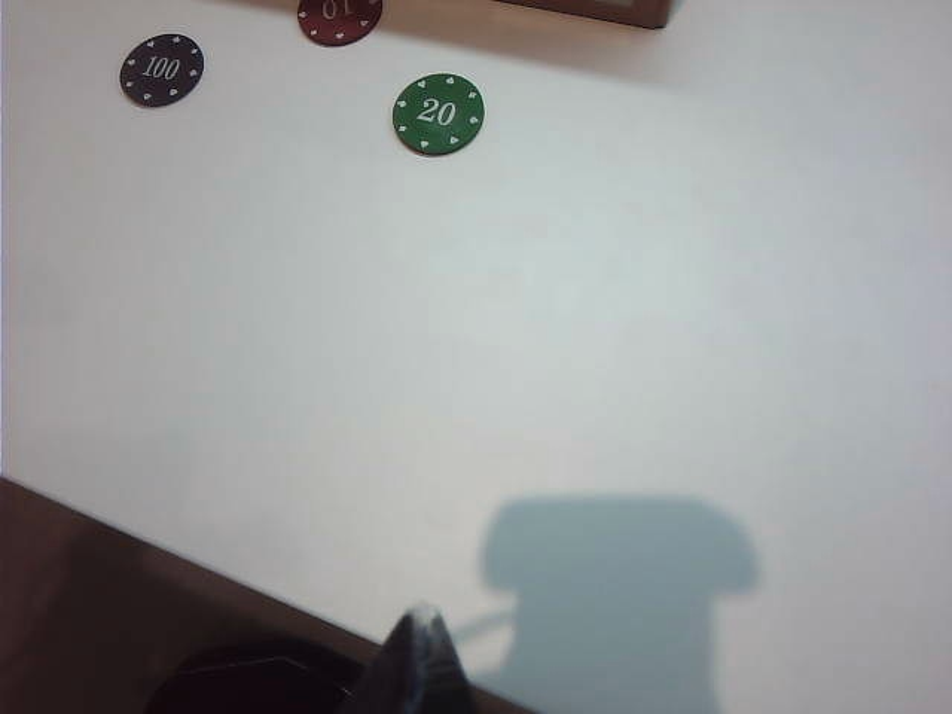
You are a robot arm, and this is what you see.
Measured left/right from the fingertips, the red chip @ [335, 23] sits 6.4 cm to the left.
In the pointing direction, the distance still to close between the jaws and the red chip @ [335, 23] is 27.5 cm.
